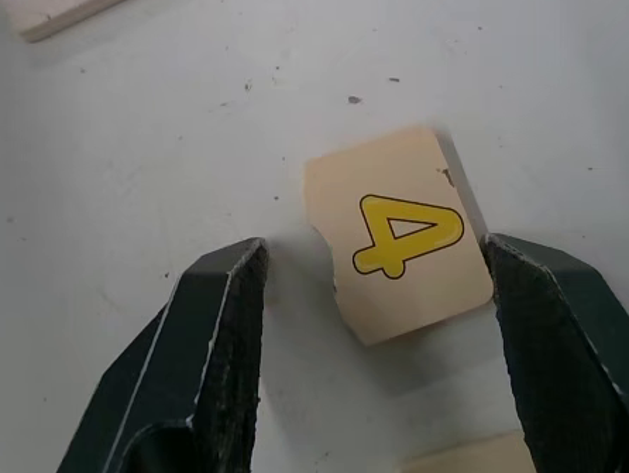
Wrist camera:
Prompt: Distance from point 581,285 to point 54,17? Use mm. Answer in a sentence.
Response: The actual distance between point 54,17 and point 581,285 is close to 114 millimetres.

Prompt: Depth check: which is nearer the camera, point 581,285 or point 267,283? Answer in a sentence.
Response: Of point 581,285 and point 267,283, the lower depth value goes to point 581,285.

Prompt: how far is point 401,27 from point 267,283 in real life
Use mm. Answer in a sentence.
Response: Taking depth into account, point 267,283 and point 401,27 are 59 millimetres apart.

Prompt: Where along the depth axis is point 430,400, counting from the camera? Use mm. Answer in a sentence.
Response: The range from the camera to point 430,400 is 97 millimetres.

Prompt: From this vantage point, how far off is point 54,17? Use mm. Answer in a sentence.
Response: The range from the camera to point 54,17 is 114 millimetres.

